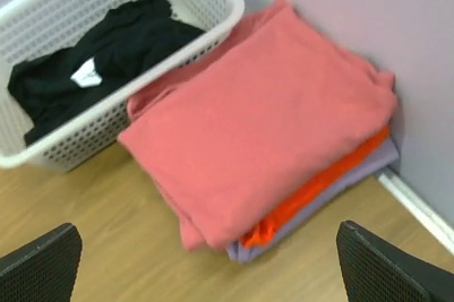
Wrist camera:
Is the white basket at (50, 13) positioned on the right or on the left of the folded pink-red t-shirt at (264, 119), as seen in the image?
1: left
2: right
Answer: 1
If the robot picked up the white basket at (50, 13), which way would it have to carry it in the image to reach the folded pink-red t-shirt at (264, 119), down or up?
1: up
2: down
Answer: 2
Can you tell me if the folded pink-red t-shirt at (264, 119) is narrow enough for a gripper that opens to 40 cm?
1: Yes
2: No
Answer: 1
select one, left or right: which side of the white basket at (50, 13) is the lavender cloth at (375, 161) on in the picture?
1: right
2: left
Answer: 1
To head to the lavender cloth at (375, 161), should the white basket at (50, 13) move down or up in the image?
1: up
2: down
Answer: 2
